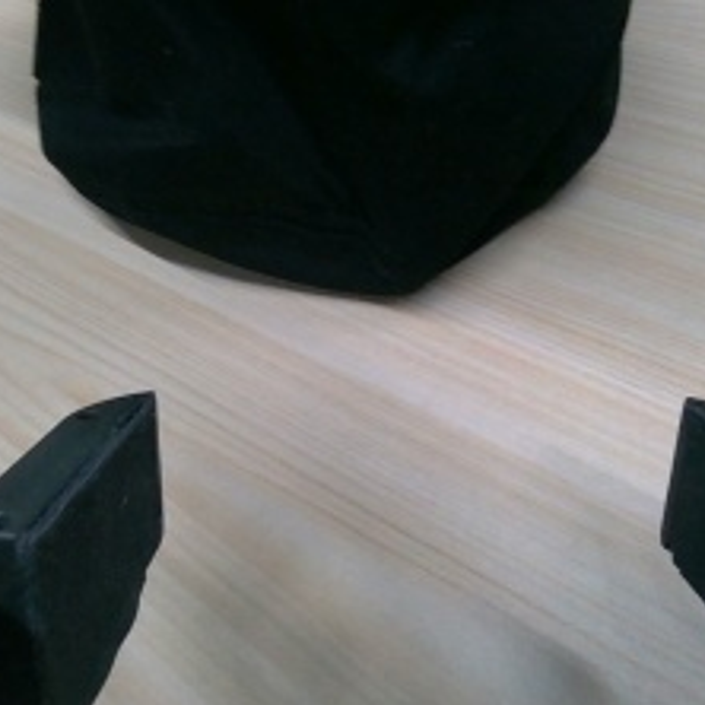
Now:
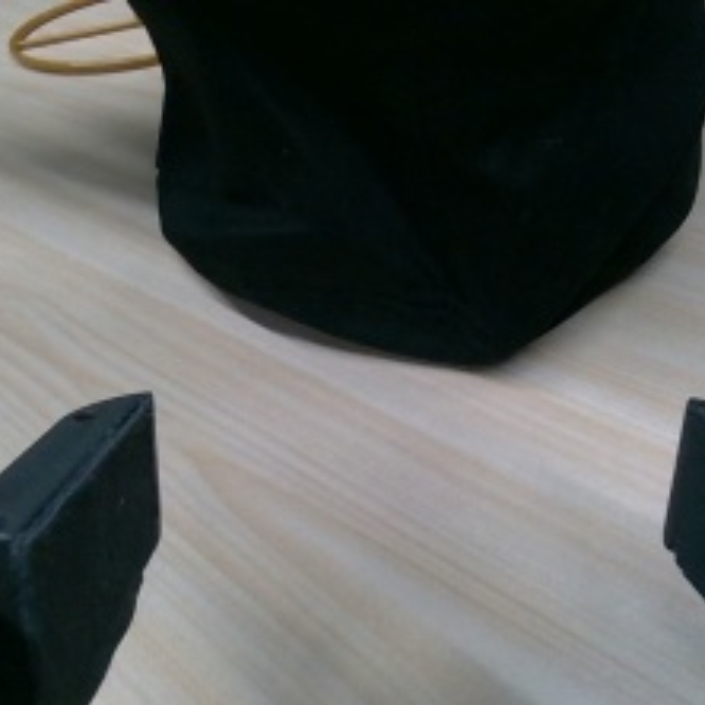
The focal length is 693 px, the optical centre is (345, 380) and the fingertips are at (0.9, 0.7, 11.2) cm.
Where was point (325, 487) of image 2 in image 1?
[221, 427]
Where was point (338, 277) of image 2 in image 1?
[233, 199]
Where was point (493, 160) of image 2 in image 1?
[398, 64]
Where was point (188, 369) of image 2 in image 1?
[75, 303]
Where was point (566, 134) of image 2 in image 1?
[476, 43]
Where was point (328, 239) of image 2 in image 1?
[219, 155]
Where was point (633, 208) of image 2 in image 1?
[547, 128]
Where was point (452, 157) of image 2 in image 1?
[352, 63]
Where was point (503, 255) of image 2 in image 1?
[410, 176]
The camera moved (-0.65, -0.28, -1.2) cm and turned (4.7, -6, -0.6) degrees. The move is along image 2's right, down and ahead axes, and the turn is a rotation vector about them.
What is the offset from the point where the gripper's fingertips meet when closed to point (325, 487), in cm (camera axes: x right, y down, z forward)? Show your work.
Same point in image 1: (221, 427)
Lens distortion: small
With the camera's turn undone = (221, 427) rotated by (-4.7, 6, 0.6) degrees = (293, 483)
Shift in x = 293 - 325 = -32 px
Pixels from centre = 293 - 345 = -52 px
Depth = (focal length × move right - pixels from centre × move ahead) / shift = (693 × (-0.65) - (-52) × (-1.2)) / (-32) = (-450.45 - 62.4) / (-32) = -512.85 / (-32) = 16.0 cm
Right of the camera = (x - centre x) × depth / focal length = (325 - 345) × 16.0 / 693 = -0.5 cm
Down from the camera = (y - centre y) × depth / focal length = (487 - 380) × 16.0 / 693 = 2.5 cm
Offset = (right, down, depth) - fingertips = (-0.5, 2.5, 16.0) - (0.9, 0.7, 11.2) = (-1.4, 1.8, 4.8) cm
Would the fingertips close on that exact spot? no
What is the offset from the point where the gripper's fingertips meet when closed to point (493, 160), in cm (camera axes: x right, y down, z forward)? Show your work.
Same point in image 1: (398, 64)
Lens distortion: small
With the camera's turn undone = (398, 64) rotated by (-4.7, 6, 0.6) degrees = (472, 128)
Shift in y = 128 - 160 = -32 px
Pixels from centre = 128 - 380 = -252 px
Depth = (focal length × move down - pixels from centre × move ahead) / shift = (693 × (-0.28) - (-252) × (-1.2)) / (-32) = (-194.04 - 302.4) / (-32) = -496.44 / (-32) = 15.5 cm
Right of the camera = (x - centre x) × depth / focal length = (493 - 345) × 15.5 / 693 = 3.3 cm
Down from the camera = (y - centre y) × depth / focal length = (160 - 380) × 15.5 / 693 = -4.9 cm
Offset = (right, down, depth) - fingertips = (3.3, -4.9, 15.5) - (0.9, 0.7, 11.2) = (2.4, -5.6, 4.3) cm
Would the fingertips close on that exact spot? no
